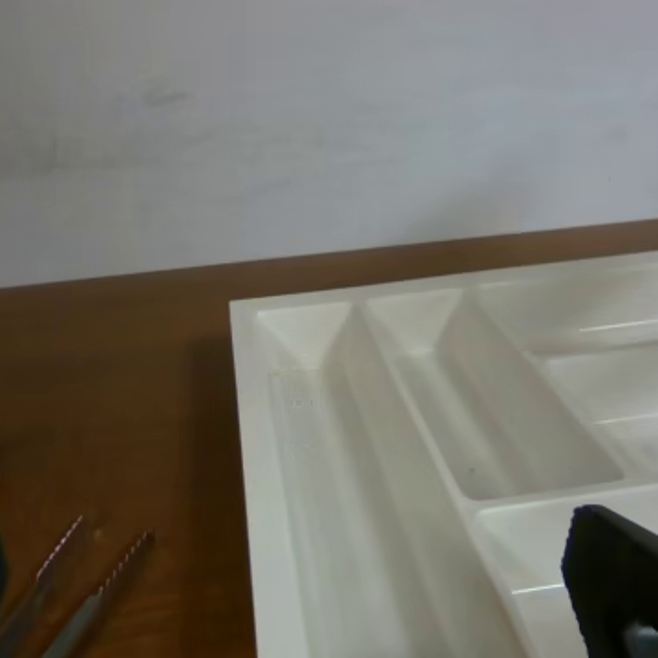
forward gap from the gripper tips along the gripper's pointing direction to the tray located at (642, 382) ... 9.6in.
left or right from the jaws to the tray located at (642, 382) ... Right.
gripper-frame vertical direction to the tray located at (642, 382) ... Down.
